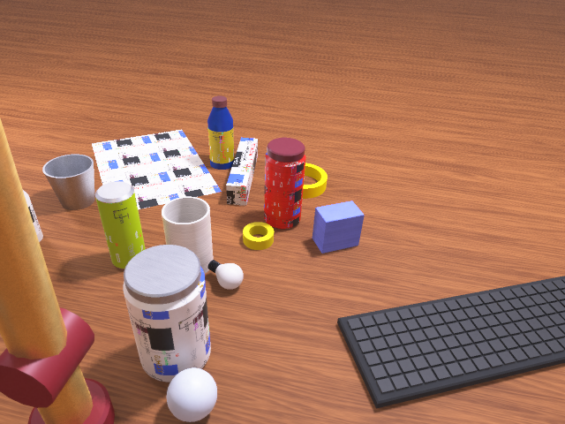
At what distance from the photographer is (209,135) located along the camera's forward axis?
0.903 m

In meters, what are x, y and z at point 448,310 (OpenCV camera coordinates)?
(0.238, 0.141, 0.627)

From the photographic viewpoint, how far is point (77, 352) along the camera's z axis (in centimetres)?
40.7

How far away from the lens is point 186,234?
0.625 meters

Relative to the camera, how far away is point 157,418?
19.55 inches

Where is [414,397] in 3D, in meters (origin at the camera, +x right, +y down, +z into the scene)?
(0.158, 0.221, 0.523)

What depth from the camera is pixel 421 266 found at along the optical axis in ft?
2.363

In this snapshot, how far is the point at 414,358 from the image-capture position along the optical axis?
0.556 m

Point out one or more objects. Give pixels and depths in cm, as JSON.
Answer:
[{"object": "can", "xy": [120, 222], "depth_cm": 62.7}, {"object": "bulb", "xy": [227, 274], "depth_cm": 63.7}, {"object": "jar", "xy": [283, 182], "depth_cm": 71.7}]

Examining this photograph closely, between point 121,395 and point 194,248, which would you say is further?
point 194,248

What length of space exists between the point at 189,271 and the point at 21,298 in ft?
0.561

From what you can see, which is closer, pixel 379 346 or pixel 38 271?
pixel 38 271

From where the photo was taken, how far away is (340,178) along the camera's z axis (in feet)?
3.049

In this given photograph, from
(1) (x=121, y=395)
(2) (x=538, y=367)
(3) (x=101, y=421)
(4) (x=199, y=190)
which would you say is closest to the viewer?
(3) (x=101, y=421)

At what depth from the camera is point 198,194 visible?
0.858 m

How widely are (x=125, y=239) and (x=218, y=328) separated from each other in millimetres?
192

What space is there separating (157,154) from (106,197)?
0.389 meters

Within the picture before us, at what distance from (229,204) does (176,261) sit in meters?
0.360
